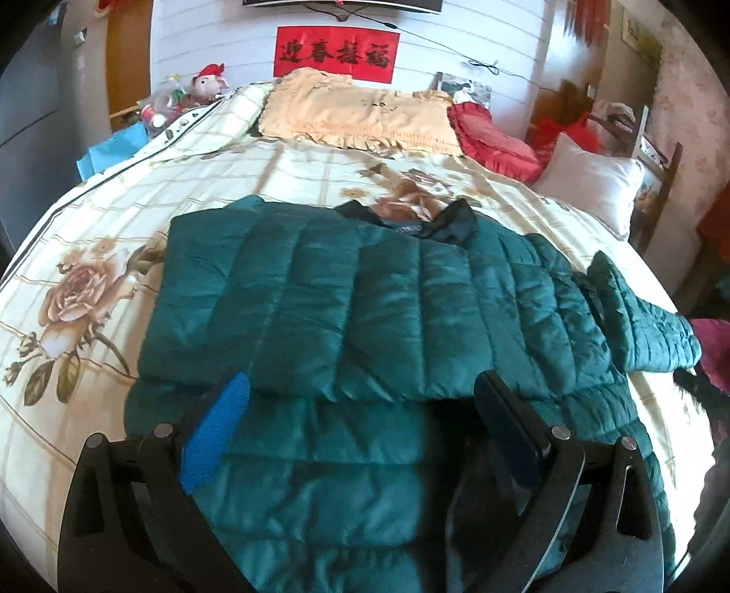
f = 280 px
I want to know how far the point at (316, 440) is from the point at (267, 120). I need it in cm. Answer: 90.1 cm
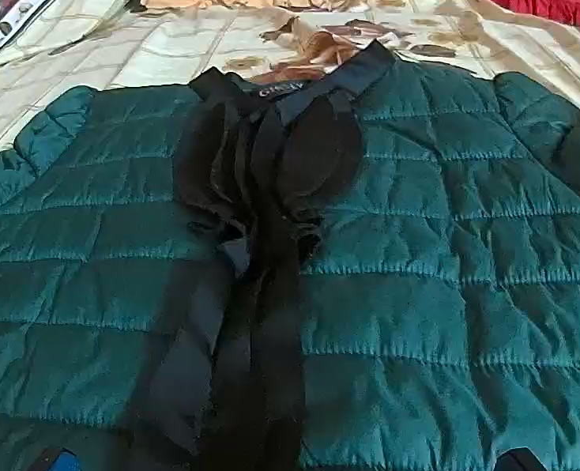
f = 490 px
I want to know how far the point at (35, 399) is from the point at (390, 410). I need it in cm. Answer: 14.3 cm
